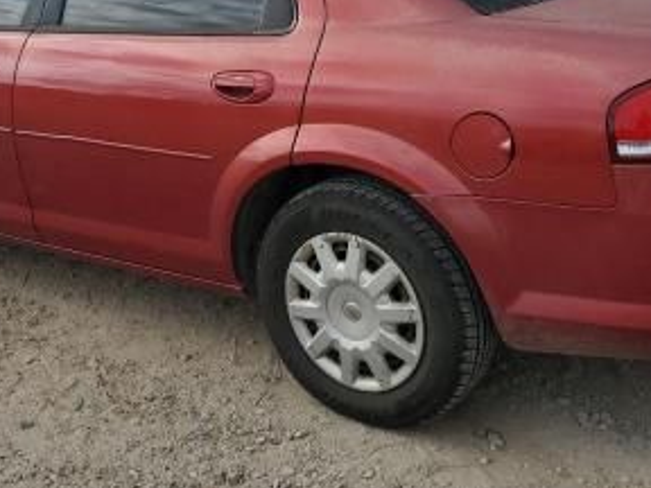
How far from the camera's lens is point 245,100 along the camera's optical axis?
10.4ft

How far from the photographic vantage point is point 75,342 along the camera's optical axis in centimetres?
396

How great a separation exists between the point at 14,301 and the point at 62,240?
575 mm

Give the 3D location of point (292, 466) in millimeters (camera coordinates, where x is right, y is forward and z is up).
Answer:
(-91, 3168, -608)

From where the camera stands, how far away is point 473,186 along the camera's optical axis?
9.24 ft

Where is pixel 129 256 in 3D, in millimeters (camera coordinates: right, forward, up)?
(-637, 3688, -39)

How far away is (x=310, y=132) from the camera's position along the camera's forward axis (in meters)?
3.05

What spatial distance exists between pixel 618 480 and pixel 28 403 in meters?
1.78

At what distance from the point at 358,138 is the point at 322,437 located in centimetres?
90

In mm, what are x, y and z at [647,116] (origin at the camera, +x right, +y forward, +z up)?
(728, 2577, 290)

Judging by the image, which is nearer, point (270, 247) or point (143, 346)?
point (270, 247)

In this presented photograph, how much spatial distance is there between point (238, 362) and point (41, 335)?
30.2 inches

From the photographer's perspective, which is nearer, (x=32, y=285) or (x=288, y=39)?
(x=288, y=39)

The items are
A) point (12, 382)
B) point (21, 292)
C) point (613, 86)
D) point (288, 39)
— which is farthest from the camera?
point (21, 292)

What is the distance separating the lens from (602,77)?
2.62 m

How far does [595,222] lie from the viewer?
2.68 metres

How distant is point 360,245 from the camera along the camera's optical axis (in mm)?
3072

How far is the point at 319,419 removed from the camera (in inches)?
134

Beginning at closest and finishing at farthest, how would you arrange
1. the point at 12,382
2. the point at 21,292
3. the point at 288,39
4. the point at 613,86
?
the point at 613,86, the point at 288,39, the point at 12,382, the point at 21,292

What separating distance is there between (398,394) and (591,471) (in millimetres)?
540

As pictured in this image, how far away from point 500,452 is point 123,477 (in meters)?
1.04

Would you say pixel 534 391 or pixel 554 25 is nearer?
pixel 554 25

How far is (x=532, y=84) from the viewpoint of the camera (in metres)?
2.71
